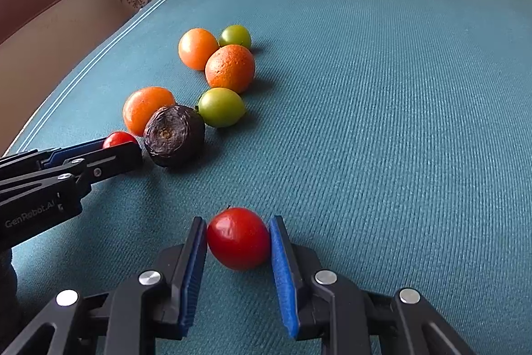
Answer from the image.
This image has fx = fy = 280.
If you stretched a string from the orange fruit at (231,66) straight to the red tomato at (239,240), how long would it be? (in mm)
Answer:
Approximately 126 millimeters.
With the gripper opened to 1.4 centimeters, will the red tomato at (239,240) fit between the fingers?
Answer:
No.
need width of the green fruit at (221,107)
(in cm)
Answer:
Approximately 2.9 centimeters.
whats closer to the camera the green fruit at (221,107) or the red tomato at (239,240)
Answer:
The red tomato.
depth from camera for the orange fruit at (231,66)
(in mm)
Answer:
Approximately 192 millimeters.
